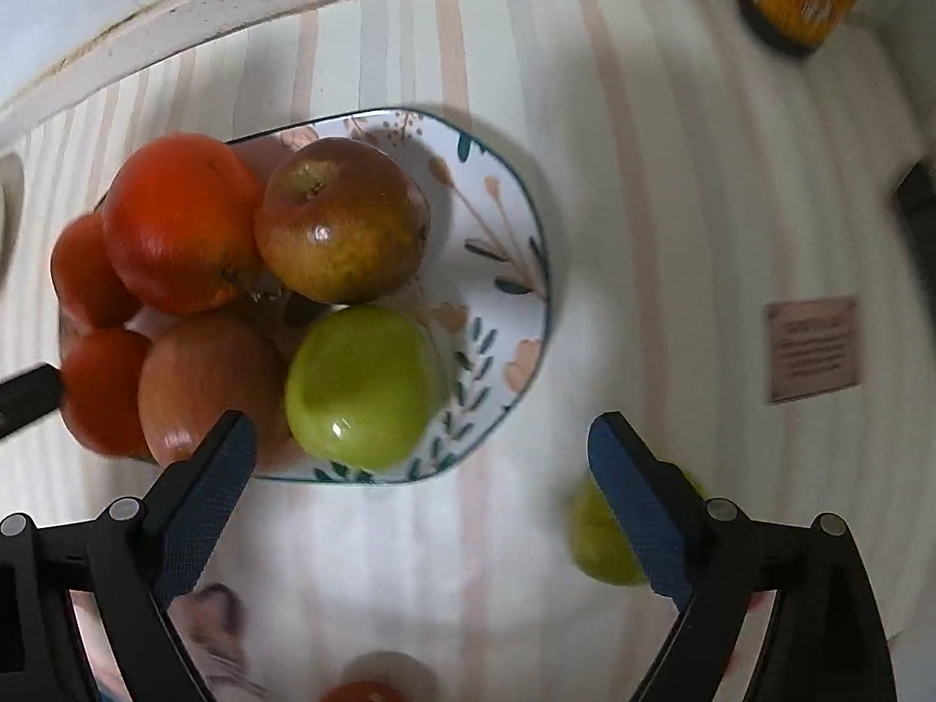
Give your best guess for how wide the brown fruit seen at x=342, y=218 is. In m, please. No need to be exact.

0.06m

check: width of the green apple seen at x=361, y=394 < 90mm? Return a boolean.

True

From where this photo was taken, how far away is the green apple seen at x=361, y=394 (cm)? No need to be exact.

14cm

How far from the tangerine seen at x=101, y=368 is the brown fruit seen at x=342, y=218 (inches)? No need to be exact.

5in

